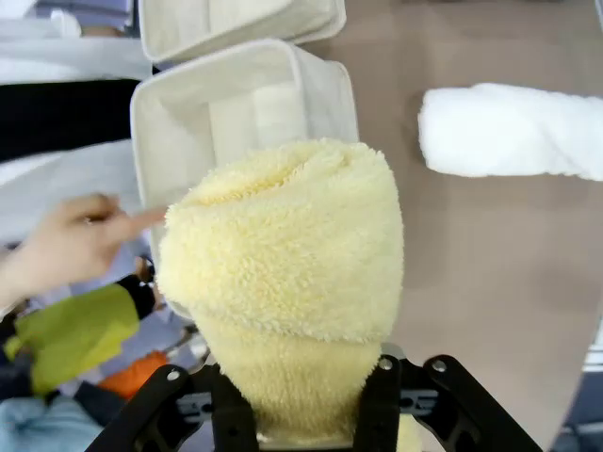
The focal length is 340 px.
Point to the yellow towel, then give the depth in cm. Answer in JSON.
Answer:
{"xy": [283, 245], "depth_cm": 7.9}

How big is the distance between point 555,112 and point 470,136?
0.085 m

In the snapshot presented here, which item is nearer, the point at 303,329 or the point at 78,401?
the point at 303,329

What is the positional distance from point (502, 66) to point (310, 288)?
14.07 inches

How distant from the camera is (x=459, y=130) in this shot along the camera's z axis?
0.272 metres

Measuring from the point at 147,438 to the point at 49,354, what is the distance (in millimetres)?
1586

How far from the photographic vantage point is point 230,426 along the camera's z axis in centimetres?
8.0

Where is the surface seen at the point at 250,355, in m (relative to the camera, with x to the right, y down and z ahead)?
(-0.014, 0.033, 0.087)

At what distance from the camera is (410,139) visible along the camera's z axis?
36.3 centimetres

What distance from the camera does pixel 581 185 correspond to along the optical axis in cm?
28.3

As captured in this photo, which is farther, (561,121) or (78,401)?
(78,401)

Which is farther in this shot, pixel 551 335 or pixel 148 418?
pixel 551 335

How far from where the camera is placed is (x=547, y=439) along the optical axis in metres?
0.356

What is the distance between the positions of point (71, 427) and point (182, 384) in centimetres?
144.2

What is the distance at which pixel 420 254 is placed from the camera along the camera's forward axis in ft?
1.282

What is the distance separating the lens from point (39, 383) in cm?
106.3

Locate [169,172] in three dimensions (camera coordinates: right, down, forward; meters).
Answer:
(-0.165, -0.073, 0.402)

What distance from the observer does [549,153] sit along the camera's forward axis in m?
0.243
